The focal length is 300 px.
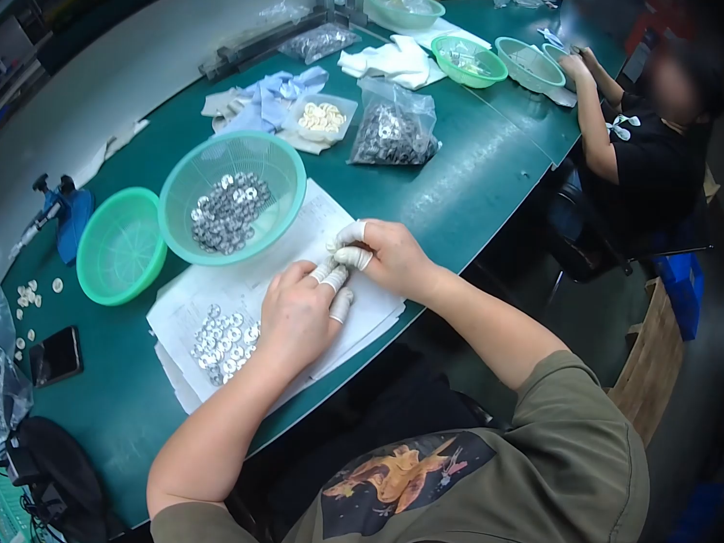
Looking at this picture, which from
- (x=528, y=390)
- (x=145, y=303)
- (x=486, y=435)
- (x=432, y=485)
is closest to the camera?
(x=432, y=485)

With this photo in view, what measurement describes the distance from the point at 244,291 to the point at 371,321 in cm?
15.5

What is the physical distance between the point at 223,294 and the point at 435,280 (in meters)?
0.249

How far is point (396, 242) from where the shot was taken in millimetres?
294

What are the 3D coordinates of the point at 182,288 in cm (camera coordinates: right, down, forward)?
(-22.7, 2.1, 33.0)

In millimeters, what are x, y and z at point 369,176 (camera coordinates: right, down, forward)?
(12, -135, 414)

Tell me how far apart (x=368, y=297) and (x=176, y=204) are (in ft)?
0.909

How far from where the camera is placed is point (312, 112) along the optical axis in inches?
16.29

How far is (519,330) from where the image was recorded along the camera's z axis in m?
0.311

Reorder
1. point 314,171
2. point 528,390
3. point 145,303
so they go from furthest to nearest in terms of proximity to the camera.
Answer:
point 314,171
point 145,303
point 528,390

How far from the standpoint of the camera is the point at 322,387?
318 mm

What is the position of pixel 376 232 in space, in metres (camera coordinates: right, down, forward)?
(0.015, -0.039, 0.298)

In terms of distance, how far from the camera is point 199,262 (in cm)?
30.3

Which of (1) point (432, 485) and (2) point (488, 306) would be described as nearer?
(1) point (432, 485)

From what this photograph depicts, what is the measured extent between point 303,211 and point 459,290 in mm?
217

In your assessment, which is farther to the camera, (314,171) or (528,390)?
(314,171)

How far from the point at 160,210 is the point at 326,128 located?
0.259m

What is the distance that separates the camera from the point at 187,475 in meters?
0.207

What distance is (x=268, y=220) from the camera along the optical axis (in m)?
0.369

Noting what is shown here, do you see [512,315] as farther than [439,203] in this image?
No

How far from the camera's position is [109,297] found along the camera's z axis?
283 mm

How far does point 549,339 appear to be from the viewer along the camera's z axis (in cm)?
31.2

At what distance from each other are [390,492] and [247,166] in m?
0.456
